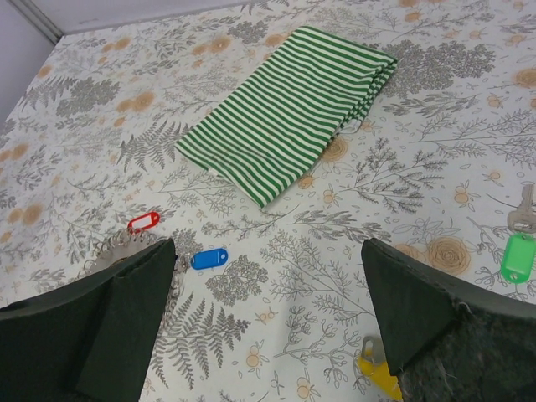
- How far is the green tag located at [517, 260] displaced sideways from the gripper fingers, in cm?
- Right by 22.8 cm
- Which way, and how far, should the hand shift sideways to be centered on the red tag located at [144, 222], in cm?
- Left by 17.5 cm
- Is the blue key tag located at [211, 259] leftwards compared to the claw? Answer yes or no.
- Yes
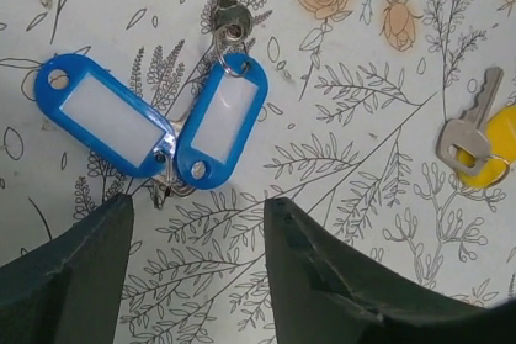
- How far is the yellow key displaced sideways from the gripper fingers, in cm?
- Right by 14.2 cm
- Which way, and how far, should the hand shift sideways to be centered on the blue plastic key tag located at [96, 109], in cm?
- Left by 3.1 cm
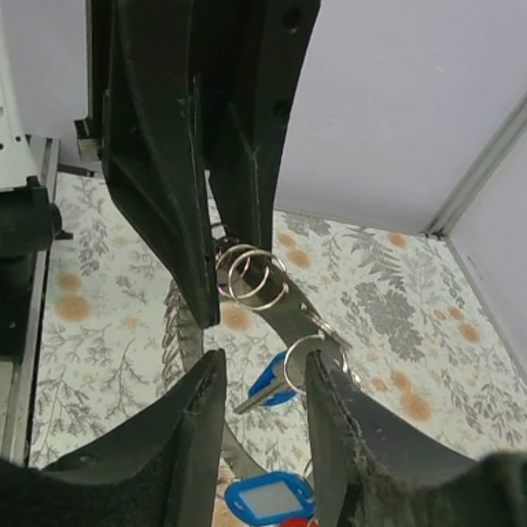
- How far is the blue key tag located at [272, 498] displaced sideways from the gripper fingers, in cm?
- Right by 0.2 cm
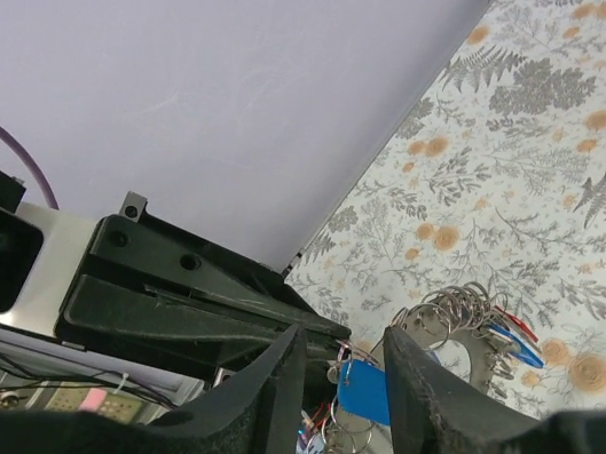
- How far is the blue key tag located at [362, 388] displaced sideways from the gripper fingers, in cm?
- Right by 0.7 cm
